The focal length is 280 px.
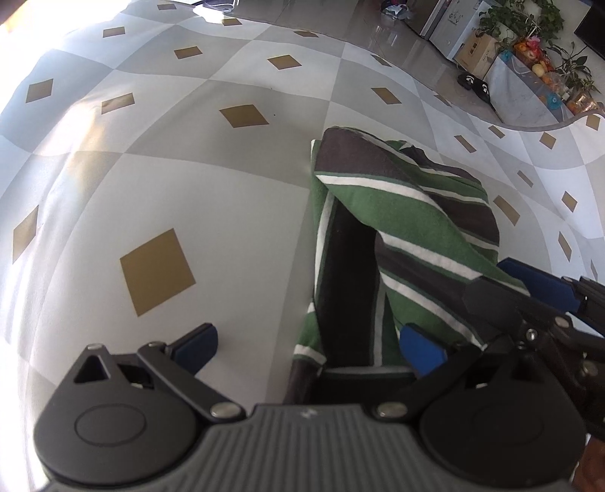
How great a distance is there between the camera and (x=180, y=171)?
19.7cm

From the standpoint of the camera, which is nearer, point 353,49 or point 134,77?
point 134,77

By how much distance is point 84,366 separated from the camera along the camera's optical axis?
0.068m

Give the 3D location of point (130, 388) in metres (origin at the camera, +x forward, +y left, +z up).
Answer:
(0.061, 0.050, -0.036)

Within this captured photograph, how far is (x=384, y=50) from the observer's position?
152.5 cm

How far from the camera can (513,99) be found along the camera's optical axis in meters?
1.168

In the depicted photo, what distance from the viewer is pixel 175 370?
0.077 m

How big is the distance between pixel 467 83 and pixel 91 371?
81.93 inches

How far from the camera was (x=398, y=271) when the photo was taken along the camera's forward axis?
0.141m

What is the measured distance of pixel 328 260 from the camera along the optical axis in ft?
0.578

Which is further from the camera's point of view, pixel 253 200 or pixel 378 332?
pixel 253 200

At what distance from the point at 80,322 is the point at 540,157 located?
0.878 metres

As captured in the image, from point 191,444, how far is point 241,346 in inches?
4.26

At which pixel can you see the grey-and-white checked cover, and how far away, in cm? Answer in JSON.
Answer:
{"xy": [170, 182], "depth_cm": 19.0}

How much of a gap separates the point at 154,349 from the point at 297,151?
21.3 cm

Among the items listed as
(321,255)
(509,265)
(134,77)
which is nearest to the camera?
(509,265)

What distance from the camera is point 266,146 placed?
0.790ft

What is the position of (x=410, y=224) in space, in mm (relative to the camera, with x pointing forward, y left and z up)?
(144, -55, 20)
